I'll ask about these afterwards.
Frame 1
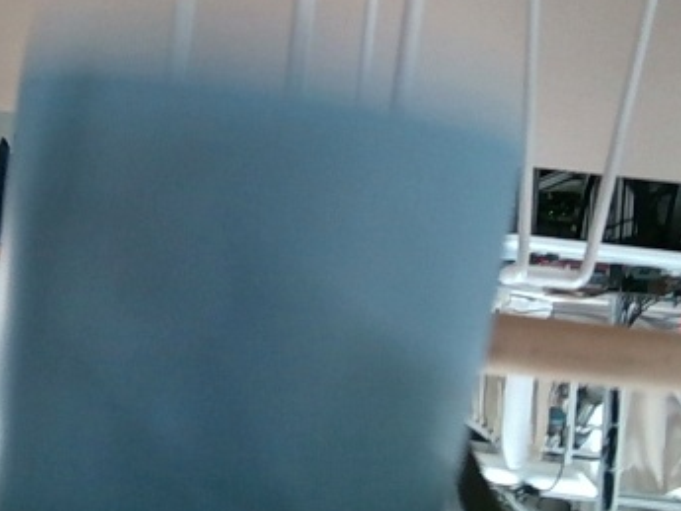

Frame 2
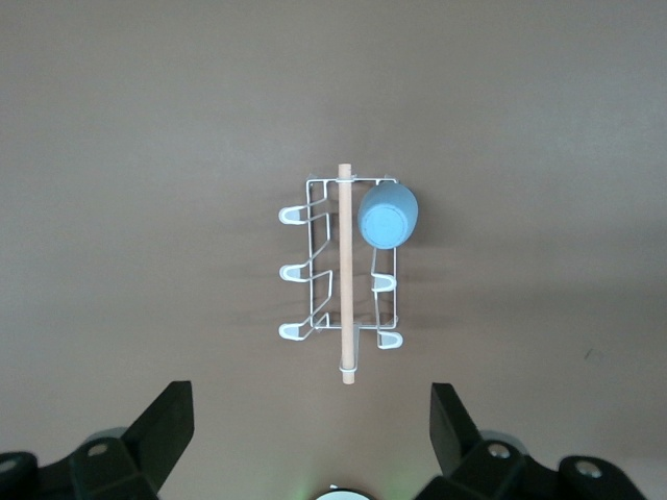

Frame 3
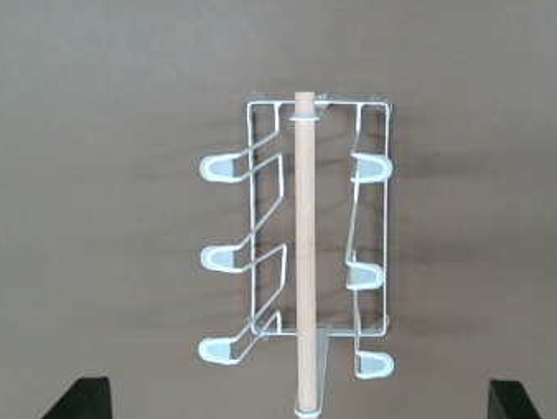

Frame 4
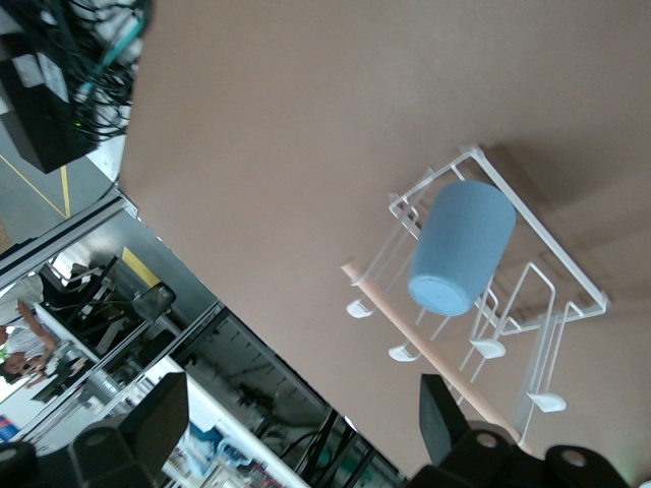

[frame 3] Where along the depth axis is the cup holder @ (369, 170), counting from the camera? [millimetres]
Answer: roughly 445 mm
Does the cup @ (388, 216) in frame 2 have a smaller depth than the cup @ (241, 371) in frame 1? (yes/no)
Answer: no
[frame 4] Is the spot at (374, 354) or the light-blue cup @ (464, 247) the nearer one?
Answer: the light-blue cup @ (464, 247)
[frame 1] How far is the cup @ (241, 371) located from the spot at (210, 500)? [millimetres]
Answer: roughly 17 mm
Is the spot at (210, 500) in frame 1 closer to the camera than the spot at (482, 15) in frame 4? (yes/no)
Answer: yes
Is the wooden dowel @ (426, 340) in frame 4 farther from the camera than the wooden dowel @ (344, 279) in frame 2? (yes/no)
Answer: no
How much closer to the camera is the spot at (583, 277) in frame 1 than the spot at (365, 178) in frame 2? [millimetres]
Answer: 363 mm
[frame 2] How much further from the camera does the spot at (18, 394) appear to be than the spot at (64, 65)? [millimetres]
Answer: roughly 104 mm
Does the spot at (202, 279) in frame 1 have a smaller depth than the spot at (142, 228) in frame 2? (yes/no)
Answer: yes
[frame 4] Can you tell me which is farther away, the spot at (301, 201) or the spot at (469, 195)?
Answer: the spot at (301, 201)
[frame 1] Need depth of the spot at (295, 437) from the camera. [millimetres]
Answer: roughly 95 mm
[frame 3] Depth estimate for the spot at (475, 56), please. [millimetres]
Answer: roughly 571 mm
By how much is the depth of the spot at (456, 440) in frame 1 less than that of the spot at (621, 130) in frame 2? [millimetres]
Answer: 450 mm
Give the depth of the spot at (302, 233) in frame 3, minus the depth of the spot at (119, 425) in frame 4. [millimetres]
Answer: 326 mm
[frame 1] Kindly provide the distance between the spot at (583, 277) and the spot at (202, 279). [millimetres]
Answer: roughly 167 mm
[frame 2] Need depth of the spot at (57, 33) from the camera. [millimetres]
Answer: roughly 603 mm
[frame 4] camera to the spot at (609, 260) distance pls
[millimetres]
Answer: roughly 392 mm
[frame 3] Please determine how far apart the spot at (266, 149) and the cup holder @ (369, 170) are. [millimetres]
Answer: roughly 187 mm
